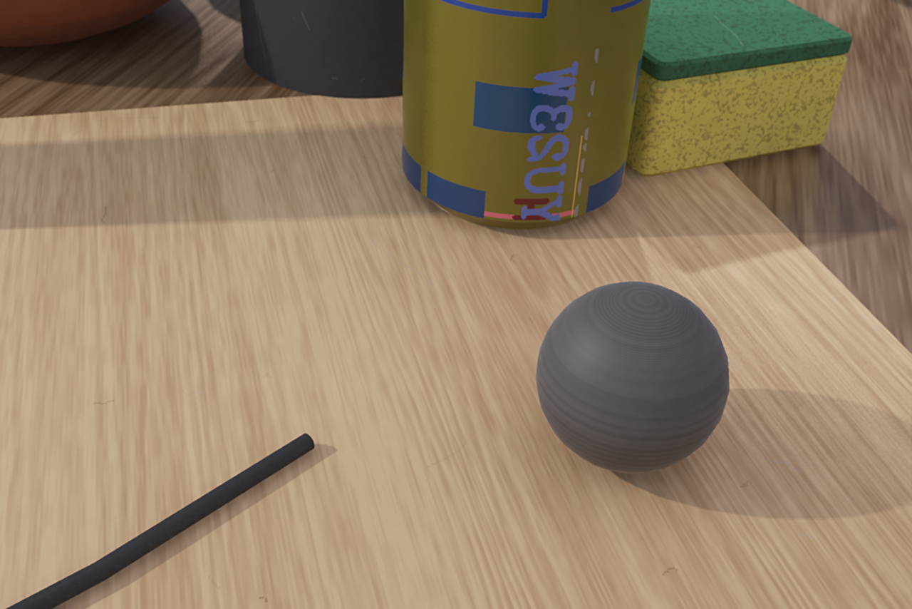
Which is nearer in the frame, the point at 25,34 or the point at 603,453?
the point at 603,453

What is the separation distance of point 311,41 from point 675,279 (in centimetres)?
15.6

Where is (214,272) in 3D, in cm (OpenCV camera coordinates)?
(-6.4, -0.8, 27.6)

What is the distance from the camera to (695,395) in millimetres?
200

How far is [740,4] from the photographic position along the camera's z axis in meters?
0.35

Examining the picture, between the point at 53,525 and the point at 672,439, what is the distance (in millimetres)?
122

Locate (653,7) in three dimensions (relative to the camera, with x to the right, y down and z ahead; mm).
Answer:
(65, -98, 343)

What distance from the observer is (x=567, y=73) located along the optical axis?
10.54 inches

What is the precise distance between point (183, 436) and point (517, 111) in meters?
0.12

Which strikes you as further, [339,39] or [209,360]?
[339,39]

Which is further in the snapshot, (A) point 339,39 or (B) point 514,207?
(A) point 339,39

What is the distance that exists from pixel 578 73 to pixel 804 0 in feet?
0.83

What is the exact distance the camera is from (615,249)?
0.29 metres

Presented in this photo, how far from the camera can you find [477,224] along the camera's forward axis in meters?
0.30

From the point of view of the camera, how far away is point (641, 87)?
31.6 centimetres

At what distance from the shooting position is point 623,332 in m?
0.20

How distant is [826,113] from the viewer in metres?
0.34
